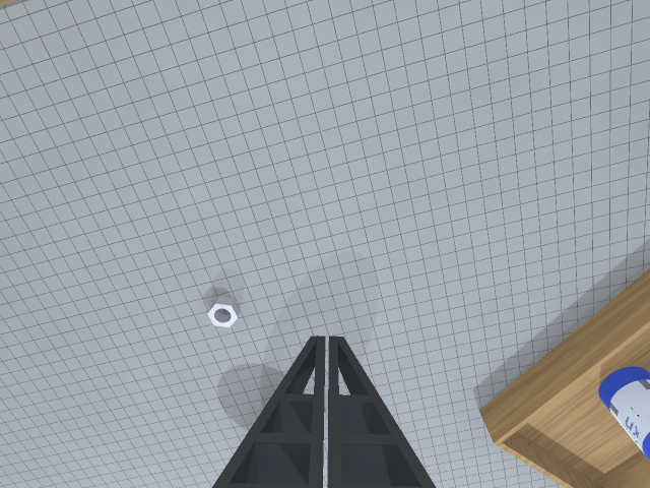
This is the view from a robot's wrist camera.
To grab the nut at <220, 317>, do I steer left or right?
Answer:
left
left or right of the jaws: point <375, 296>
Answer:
right
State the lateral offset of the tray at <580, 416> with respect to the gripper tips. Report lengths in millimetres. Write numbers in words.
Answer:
right two hundred fourteen millimetres
